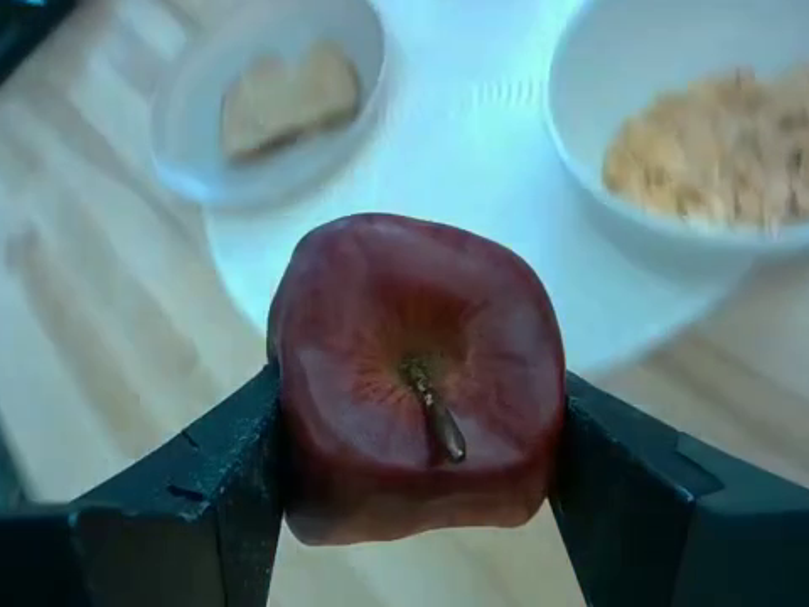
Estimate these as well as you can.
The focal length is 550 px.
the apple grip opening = 4.6 centimeters
